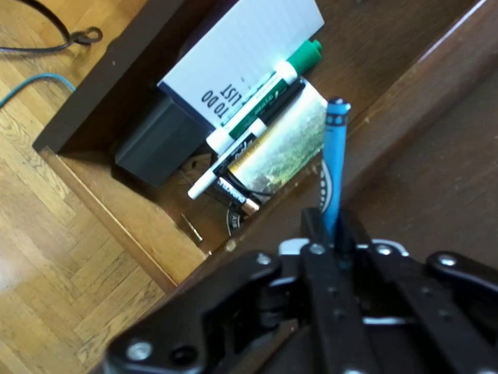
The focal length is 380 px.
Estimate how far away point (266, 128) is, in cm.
31.8
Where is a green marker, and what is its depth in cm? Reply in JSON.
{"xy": [306, 56], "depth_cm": 30.3}
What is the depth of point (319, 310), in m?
0.090
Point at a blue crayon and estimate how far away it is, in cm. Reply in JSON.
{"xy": [339, 107], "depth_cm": 14.4}
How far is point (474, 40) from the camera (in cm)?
17.9
